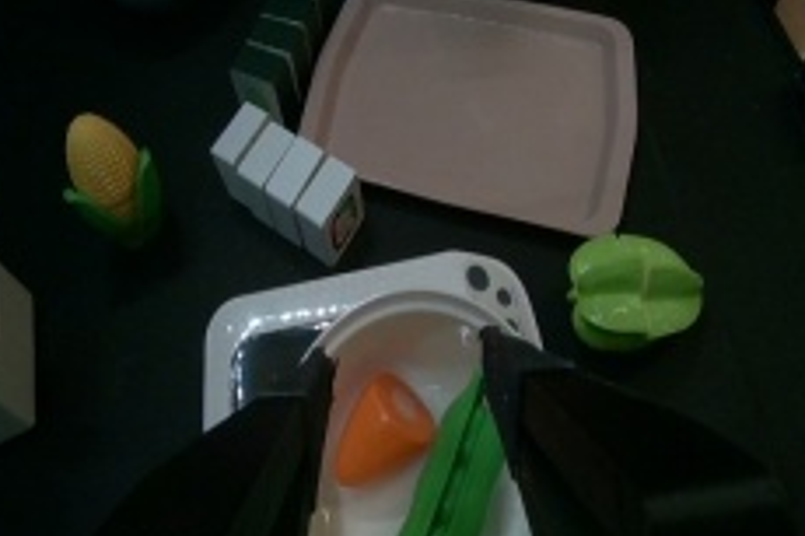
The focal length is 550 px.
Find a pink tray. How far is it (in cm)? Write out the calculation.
Location: (516, 110)
Edges: (317, 67), (636, 135)
Size in pixels = sqrt((636 - 317)^2 + (135 - 67)^2) = 326 px
Real size: about 21.8 cm
Depth = focal length * real size / size in pixels = 550 * 21.8 / 326 = 36.8 cm
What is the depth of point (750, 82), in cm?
37.0
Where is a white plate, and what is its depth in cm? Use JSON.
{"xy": [432, 341], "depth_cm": 25.7}
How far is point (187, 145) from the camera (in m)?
0.385
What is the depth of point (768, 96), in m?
0.364
